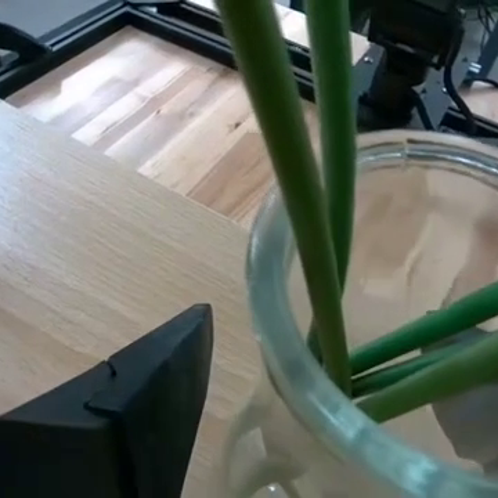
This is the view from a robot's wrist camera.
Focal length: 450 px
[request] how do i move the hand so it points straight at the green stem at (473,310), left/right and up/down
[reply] Right by 25 millimeters and up by 17 millimeters
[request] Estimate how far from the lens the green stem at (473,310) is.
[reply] 82 millimeters
